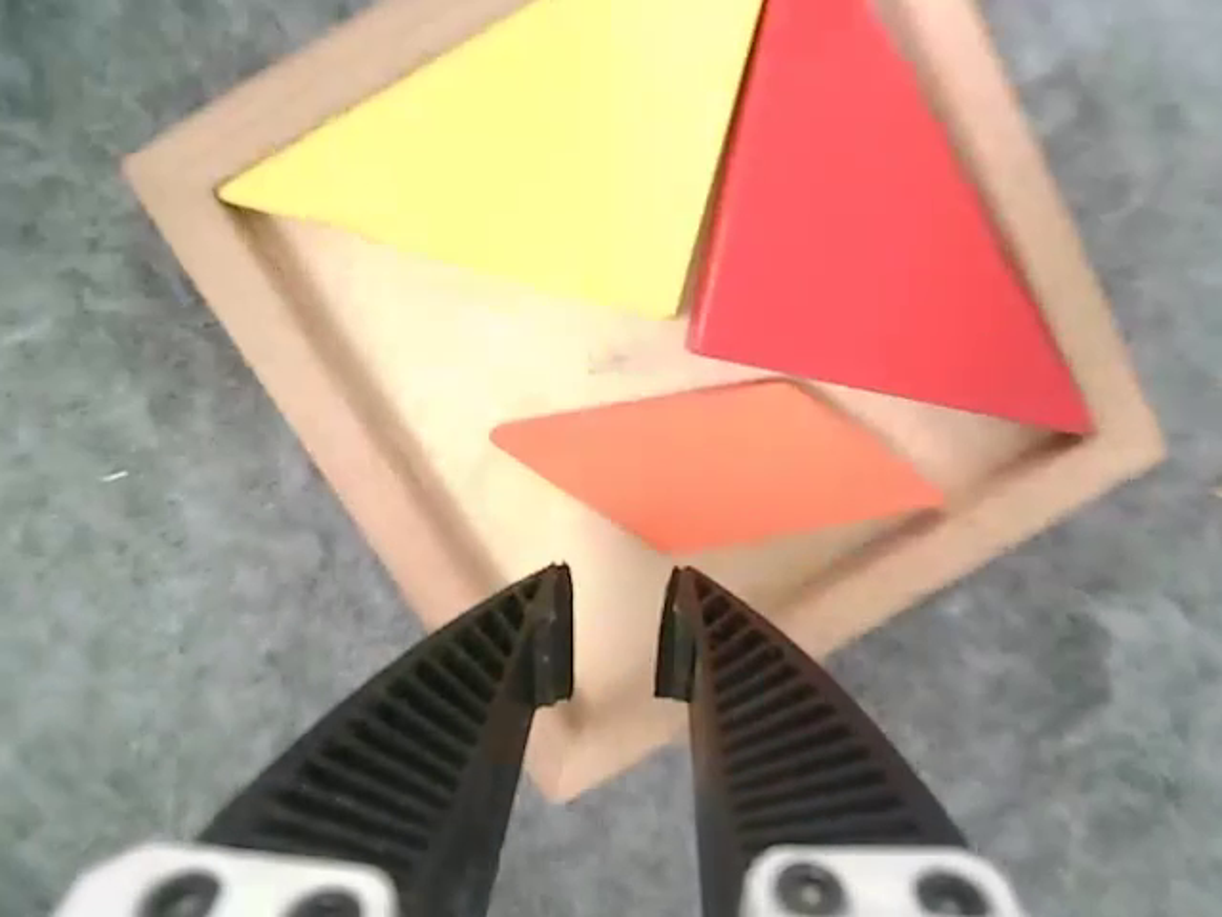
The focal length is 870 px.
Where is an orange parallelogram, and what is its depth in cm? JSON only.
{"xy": [716, 459], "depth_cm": 14.4}
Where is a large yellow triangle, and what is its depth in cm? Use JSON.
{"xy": [552, 144], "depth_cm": 12.7}
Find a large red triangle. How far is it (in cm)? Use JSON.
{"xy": [858, 228], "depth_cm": 13.3}
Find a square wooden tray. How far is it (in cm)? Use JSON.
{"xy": [287, 327], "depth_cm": 13.0}
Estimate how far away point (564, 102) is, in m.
0.126
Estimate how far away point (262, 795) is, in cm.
8.3
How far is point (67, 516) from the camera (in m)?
0.142
